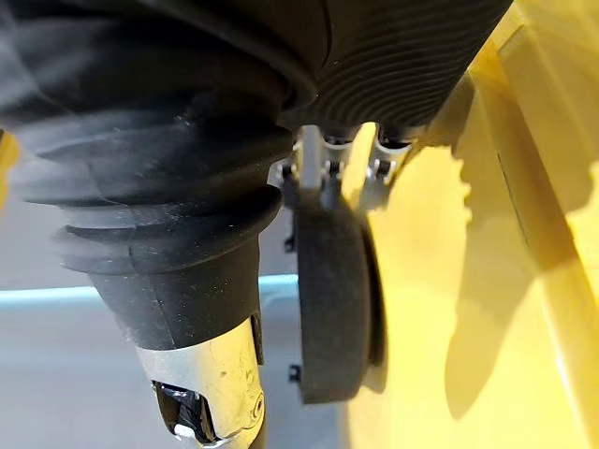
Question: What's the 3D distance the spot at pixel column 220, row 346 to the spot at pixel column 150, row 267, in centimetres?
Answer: 3.7 cm

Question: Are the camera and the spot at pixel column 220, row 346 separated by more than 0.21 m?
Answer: no

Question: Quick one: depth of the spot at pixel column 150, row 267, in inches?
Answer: I'd estimate 2.4 in.

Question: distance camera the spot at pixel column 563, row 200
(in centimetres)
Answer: Depth: 8.8 cm.

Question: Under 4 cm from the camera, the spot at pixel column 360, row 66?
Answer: no

